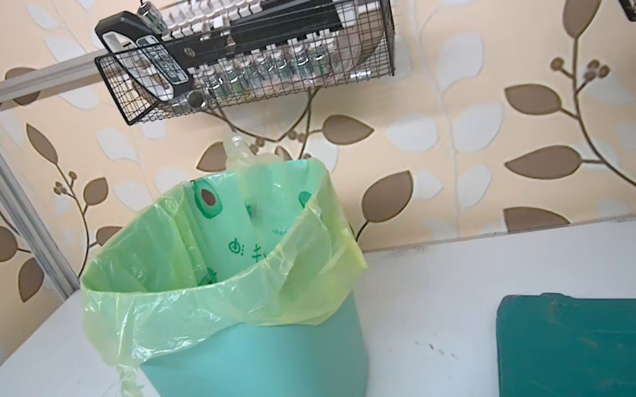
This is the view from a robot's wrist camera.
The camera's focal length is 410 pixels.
(1) Which has the larger depth value, the surface at (326, 268) or the surface at (437, 300)?
Solution: the surface at (437, 300)
(2) Is the surface at (432, 346) less than 0.8 m away from where the picture was taken?
Solution: yes
(3) camera to the surface at (453, 344) distance pls
Solution: about 0.519 m
(4) camera to the surface at (335, 315) distance pls
Solution: about 0.391 m
